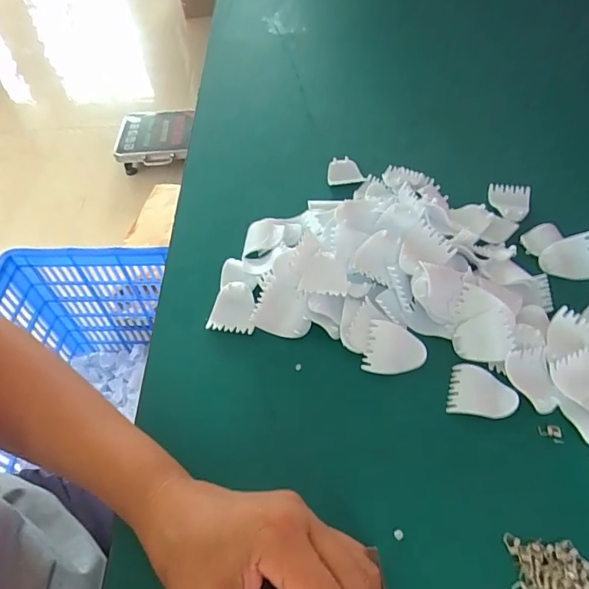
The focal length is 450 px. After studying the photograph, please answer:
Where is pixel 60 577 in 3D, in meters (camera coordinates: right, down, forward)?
(-0.164, 0.199, 0.314)

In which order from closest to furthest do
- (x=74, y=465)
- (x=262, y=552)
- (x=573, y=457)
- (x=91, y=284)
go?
(x=262, y=552) < (x=74, y=465) < (x=573, y=457) < (x=91, y=284)

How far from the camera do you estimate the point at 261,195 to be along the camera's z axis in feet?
2.56

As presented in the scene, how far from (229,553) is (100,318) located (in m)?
0.95

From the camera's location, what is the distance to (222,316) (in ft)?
1.24

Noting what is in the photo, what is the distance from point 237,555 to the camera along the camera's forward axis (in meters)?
0.21

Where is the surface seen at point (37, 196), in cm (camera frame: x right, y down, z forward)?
(-95.8, -36.5, 167.1)

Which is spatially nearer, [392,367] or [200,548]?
[200,548]

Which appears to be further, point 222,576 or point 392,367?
point 392,367

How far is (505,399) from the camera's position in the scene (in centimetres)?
32.8

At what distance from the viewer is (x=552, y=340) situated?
352mm

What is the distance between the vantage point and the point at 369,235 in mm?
390

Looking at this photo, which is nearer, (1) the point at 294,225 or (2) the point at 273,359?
(2) the point at 273,359

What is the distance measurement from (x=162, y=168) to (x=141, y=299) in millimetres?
741

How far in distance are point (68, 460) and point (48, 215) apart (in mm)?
1631

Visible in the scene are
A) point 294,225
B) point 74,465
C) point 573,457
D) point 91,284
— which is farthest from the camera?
point 91,284

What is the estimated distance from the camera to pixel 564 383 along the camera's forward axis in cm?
33.0

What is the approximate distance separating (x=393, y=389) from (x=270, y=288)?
0.13 metres

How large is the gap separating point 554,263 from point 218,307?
1.015ft

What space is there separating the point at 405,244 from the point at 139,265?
26.49 inches

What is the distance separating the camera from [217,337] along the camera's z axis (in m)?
0.37

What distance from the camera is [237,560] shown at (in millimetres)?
214

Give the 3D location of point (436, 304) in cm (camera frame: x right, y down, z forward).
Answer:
(11.4, 0.8, 35.7)
